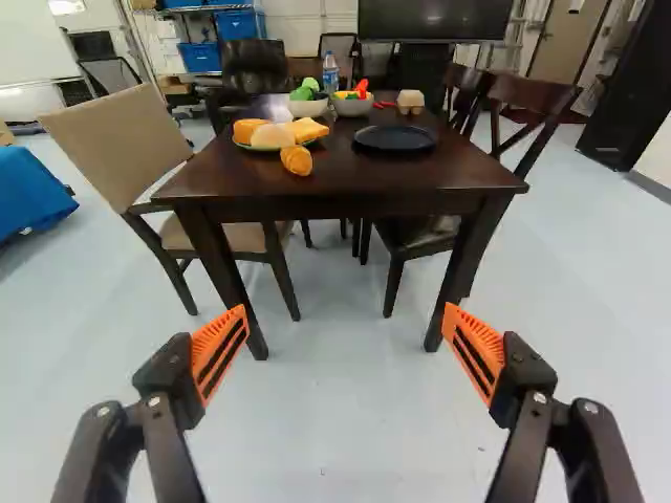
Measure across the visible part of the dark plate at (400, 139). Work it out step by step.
Physical span ≈ 24.5 cm
Endpoints: (353, 139), (435, 139)
Span in pixels = 435 - 353 = 82 px
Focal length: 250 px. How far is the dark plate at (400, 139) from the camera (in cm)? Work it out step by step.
Distance = focal length · physical span / span in pixels = 250 · 24.5 / 82 = 74.7 cm
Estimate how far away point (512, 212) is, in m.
1.838
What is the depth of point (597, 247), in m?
1.522
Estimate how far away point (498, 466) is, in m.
0.084
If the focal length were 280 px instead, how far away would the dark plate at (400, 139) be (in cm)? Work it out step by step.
Distance = focal length · physical span / span in pixels = 280 · 24.5 / 82 = 83.7 cm
